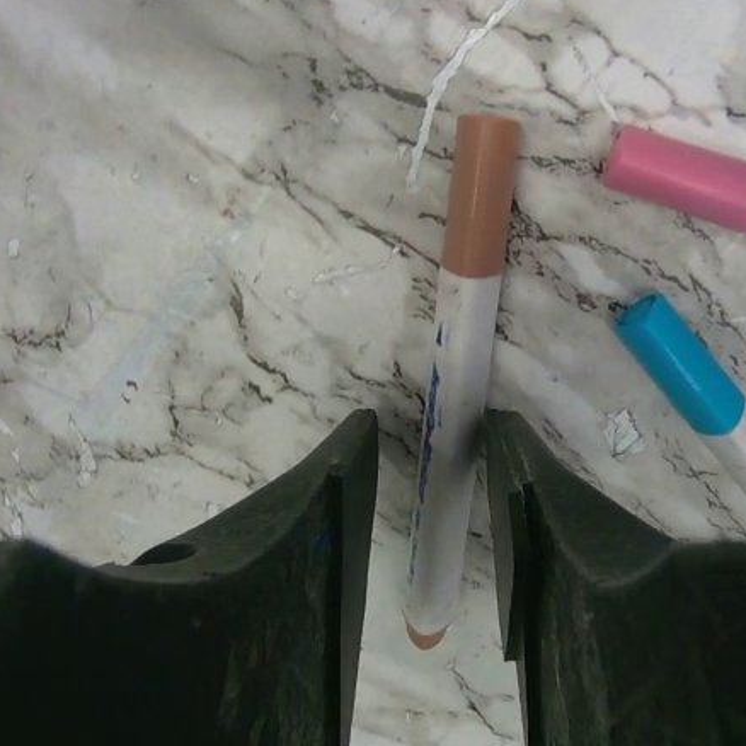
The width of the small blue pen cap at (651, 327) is 1.2 cm.
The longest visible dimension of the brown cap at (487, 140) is 3.0 cm.
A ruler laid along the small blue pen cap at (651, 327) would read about 3.2 cm.
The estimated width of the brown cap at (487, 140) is 1.2 cm.
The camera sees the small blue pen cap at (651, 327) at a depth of 13.3 cm.
